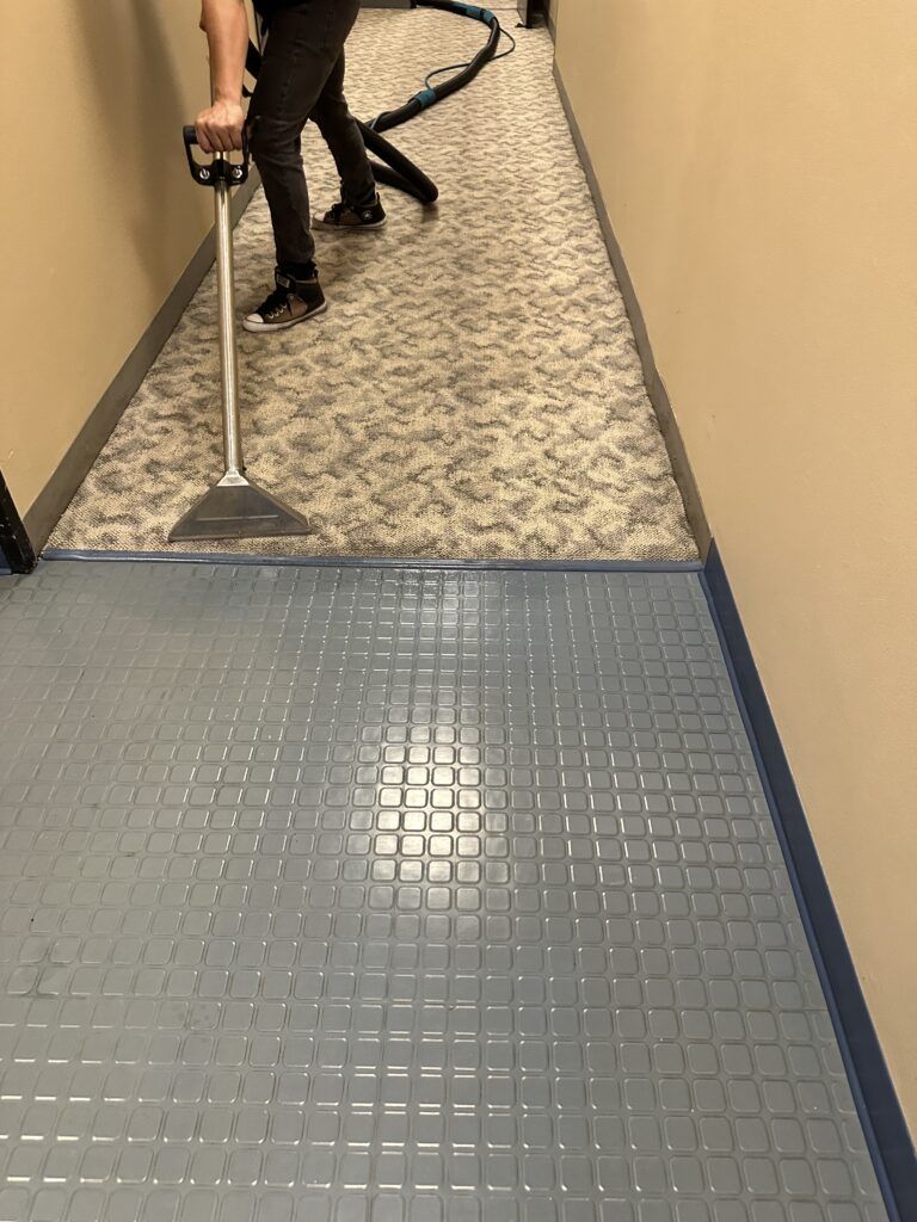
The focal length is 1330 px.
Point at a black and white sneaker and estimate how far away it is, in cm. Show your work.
Pixel: (288, 303)
Edge pixels: (245, 327), (320, 285)
Apparent size = sqrt((320 - 245)^2 + (327 - 285)^2) = 86 px
True size: about 24.2 cm
Depth = focal length * true size / apparent size = 1330 * 24.2 / 86 = 374.3 cm
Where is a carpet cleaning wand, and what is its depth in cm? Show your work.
Pixel: (232, 491)
Edge pixels: (191, 128), (239, 538)
Apparent size = sqrt((239 - 191)^2 + (538 - 128)^2) = 413 px
True size: about 92.8 cm
Depth = focal length * true size / apparent size = 1330 * 92.8 / 413 = 298.8 cm
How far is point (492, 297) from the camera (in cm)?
386.9
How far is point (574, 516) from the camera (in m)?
3.06
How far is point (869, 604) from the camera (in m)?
2.20
